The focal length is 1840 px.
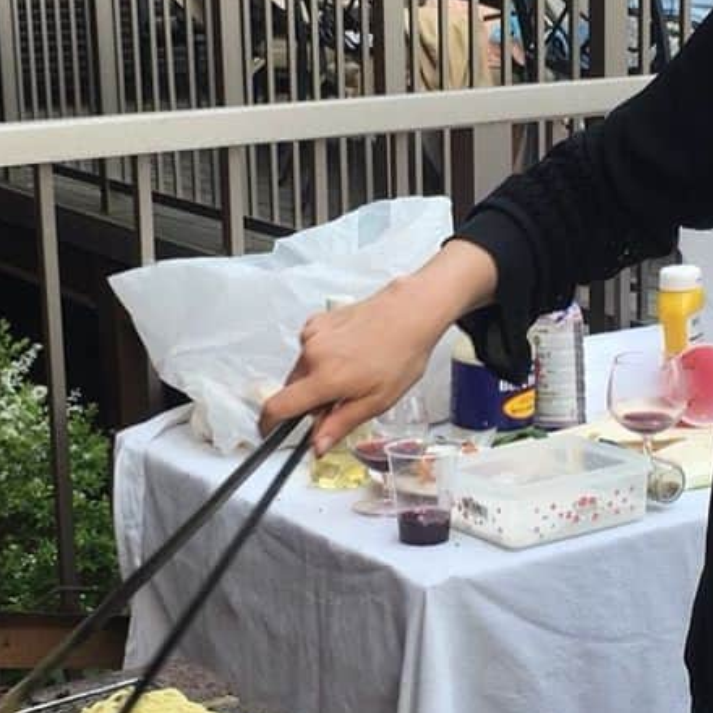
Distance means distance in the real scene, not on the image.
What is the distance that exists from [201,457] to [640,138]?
1.60m

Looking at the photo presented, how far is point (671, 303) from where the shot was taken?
3.70 meters

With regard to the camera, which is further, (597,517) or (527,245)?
(597,517)

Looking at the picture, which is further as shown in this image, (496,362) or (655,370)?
(655,370)

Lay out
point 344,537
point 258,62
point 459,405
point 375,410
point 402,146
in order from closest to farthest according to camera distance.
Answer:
1. point 375,410
2. point 344,537
3. point 459,405
4. point 402,146
5. point 258,62

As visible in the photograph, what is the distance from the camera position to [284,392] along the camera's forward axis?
1813 millimetres

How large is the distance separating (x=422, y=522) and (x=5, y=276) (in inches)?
247

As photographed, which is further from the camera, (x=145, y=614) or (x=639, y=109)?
(x=145, y=614)

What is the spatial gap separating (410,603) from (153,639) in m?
0.72

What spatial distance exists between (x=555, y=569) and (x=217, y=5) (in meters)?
4.78

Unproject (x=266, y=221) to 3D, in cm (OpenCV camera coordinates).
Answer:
(-35, -54, 734)

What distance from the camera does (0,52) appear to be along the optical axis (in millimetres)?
9119

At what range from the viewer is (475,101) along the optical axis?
4230mm

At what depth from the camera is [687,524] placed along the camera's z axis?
3076 millimetres

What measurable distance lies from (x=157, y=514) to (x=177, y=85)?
6244 mm

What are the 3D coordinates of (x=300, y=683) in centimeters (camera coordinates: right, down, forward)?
(-9, 55, 314)

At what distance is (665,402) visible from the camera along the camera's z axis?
3.65 m

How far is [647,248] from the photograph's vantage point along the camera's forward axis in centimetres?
210

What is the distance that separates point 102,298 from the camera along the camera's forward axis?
274 inches

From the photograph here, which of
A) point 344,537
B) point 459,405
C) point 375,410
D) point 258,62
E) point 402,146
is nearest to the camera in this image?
point 375,410

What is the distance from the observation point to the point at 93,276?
769 cm

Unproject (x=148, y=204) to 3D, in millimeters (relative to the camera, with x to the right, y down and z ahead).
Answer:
(-437, -320, 3948)

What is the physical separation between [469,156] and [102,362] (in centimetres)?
361
